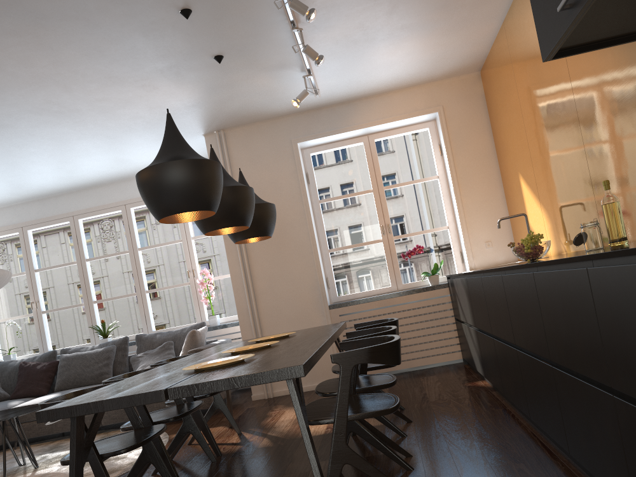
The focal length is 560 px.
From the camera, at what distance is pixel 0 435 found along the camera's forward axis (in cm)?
523

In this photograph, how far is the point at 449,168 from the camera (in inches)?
220

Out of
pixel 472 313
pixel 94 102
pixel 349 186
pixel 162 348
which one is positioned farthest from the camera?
pixel 349 186

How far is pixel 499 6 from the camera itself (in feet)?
14.2

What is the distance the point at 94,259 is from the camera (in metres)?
6.97

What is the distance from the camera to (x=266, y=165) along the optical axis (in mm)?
5827

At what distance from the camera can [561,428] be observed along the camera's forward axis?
7.73 feet

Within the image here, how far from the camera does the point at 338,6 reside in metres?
3.87

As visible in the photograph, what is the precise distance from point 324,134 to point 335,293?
1628 mm

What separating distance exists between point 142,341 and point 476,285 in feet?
12.7

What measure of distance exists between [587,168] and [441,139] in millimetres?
2424

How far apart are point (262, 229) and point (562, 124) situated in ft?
6.89

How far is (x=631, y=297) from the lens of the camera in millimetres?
1468

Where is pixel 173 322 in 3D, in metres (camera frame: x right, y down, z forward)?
(-15.82, 9.25, 61.25)

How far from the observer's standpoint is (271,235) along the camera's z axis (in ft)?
13.4

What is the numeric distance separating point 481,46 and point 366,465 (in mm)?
3979

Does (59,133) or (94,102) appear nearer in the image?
(94,102)

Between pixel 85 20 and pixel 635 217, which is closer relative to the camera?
pixel 635 217

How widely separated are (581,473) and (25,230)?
22.5ft

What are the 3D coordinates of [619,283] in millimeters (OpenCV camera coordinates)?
(823, 123, 1532)

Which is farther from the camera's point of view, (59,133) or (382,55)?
(59,133)

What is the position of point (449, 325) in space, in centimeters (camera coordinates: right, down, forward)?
(130, 86, 547)

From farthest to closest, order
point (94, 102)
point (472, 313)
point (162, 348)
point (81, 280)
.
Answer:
point (81, 280), point (162, 348), point (94, 102), point (472, 313)
